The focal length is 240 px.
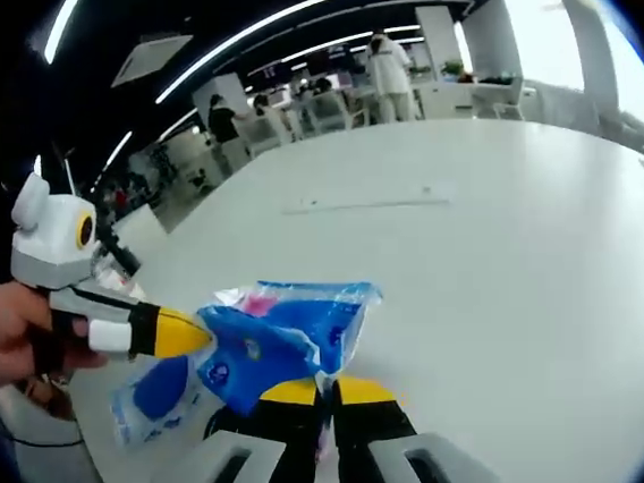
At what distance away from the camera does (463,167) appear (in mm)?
390

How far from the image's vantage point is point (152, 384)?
0.676 ft

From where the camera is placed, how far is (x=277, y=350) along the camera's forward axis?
133 millimetres

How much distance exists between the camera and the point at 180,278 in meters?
0.398

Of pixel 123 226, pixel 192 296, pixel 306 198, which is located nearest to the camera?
pixel 192 296

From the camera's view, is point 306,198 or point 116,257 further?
point 116,257

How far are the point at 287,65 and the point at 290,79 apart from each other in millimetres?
238

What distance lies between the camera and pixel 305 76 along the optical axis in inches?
105.51

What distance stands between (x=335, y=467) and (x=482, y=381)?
12.8cm

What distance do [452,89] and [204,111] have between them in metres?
4.041

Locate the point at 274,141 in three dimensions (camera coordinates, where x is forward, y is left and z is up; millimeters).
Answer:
(2593, 541, 1177)

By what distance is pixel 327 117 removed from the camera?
246.5 centimetres

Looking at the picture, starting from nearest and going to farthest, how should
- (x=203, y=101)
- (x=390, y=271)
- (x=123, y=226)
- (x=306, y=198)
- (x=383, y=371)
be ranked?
(x=383, y=371)
(x=390, y=271)
(x=306, y=198)
(x=123, y=226)
(x=203, y=101)

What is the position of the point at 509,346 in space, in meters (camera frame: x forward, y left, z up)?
(0.139, -0.157, -0.083)

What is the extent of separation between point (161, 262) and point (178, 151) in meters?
4.363

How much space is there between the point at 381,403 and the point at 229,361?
0.381 ft

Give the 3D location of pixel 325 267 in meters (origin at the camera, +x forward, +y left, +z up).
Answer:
(0.294, -0.005, -0.031)

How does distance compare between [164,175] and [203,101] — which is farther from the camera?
[164,175]

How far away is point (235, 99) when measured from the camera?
10.674 ft

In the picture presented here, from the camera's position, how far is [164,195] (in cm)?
388.3

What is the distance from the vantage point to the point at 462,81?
2257 millimetres

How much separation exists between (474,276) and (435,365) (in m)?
0.105

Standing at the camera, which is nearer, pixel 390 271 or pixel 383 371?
pixel 383 371
